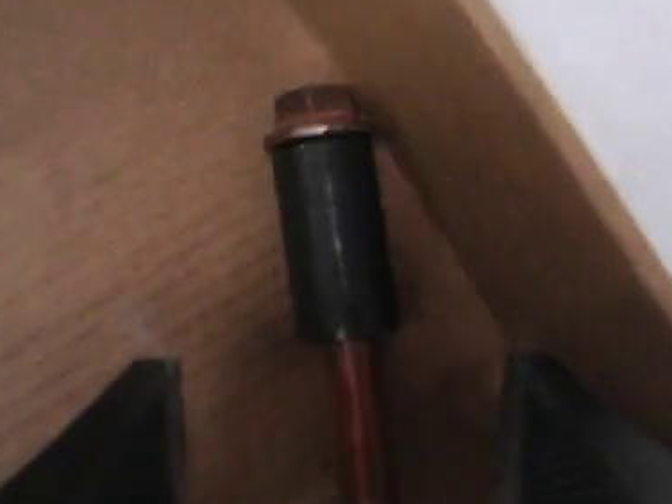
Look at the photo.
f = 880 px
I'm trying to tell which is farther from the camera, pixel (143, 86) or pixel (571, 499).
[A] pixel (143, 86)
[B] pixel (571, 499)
A
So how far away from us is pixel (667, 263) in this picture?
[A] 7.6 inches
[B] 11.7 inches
A
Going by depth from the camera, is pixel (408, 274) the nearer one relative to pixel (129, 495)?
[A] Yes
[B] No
B
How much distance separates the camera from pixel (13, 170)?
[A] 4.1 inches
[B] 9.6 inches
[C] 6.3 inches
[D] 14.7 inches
C
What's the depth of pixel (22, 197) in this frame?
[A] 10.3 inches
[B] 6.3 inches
B
